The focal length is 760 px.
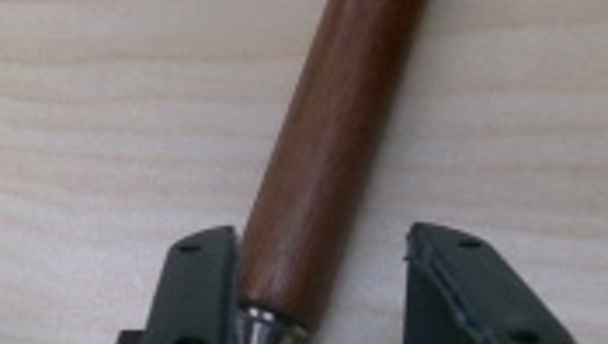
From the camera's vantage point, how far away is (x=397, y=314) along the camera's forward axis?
132mm

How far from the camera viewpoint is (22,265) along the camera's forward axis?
0.461 feet

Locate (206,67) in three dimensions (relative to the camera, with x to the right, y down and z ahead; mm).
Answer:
(-20, -20, 152)

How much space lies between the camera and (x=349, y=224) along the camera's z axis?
0.136m

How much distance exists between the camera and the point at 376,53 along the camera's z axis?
140 mm

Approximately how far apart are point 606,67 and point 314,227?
6.3 centimetres

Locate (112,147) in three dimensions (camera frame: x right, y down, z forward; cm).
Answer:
(-3.8, -0.5, 14.8)

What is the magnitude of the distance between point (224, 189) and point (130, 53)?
3.6cm

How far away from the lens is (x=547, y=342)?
7.3cm

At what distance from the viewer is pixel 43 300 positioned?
0.452ft

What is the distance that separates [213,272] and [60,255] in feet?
0.210

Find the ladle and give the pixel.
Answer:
(356, 71)

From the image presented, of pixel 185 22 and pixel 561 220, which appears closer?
pixel 561 220

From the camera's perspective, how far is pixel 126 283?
0.138 meters

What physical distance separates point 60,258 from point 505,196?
83 millimetres

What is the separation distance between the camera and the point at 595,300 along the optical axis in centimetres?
13.1
